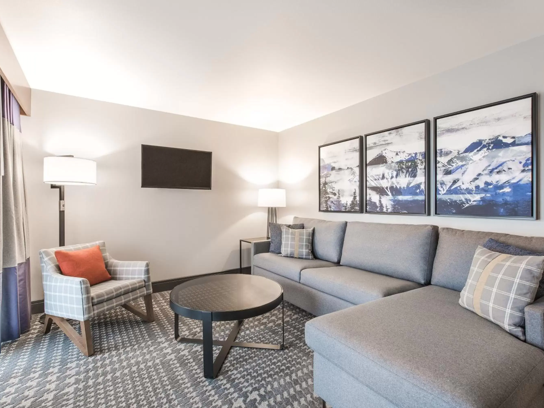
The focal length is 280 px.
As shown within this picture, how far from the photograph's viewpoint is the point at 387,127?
314 centimetres

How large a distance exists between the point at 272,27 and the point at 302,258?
7.80 ft

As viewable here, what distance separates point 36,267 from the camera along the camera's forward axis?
9.47 feet

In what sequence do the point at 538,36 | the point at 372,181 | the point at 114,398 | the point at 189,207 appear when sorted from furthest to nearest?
the point at 189,207 → the point at 372,181 → the point at 538,36 → the point at 114,398

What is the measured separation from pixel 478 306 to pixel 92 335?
9.49 ft

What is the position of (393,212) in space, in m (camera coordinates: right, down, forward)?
(1.32, 0.09, 3.07)

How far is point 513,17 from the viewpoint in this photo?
1900mm

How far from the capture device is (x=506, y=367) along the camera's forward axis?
1.18 meters

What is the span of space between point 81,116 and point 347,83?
118 inches

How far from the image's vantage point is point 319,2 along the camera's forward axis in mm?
1720

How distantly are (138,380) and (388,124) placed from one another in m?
3.27

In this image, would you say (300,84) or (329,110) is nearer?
(300,84)

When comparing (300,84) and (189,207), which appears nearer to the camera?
(300,84)

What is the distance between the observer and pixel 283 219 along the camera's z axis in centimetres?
467

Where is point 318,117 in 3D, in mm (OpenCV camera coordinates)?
(665, -1237, 4007)

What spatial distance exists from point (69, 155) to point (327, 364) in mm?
3294

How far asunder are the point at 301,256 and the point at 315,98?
6.16ft

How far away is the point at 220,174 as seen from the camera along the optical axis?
4158 mm

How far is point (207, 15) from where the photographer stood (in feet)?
5.96

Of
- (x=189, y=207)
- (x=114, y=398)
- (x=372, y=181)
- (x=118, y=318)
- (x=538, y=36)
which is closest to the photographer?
(x=114, y=398)

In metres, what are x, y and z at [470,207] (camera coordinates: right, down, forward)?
(1.71, 0.03, 2.46)

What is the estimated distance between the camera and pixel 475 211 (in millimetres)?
2425

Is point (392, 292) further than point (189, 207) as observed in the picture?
No
